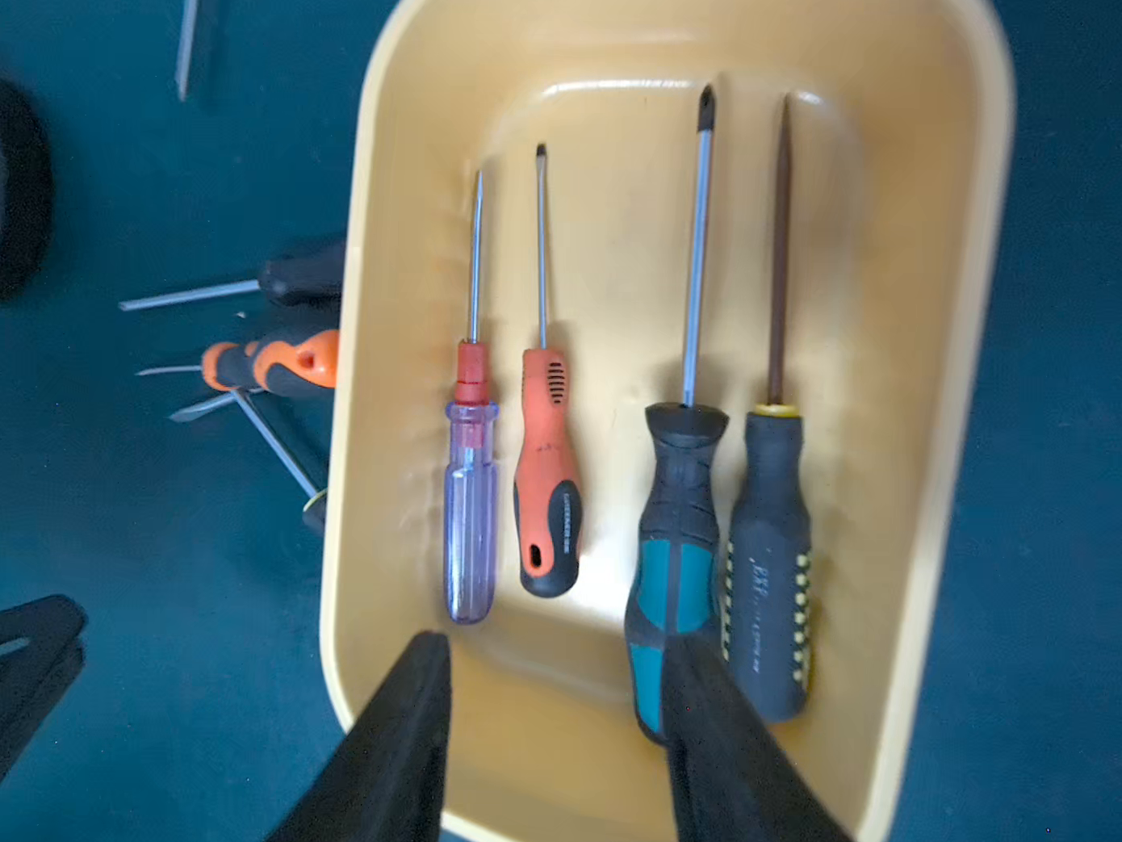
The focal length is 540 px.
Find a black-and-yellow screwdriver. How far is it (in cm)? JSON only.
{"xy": [772, 536], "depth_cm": 17.8}
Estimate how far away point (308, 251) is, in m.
0.249
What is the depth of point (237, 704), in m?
0.272
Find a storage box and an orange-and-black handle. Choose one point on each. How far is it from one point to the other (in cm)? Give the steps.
Storage box: pixel (563, 35), depth: about 18.8 cm
Orange-and-black handle: pixel (546, 485), depth: about 19.9 cm
Difference in the image plane: about 14.8 cm
Depth difference = 19.9 - 18.8 = 1.1 cm
Distance = sqrt(difference in the image plane^2 + depth difference^2) = sqrt(14.8^2 + 1.1^2) = 14.8 cm
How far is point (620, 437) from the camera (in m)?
0.214
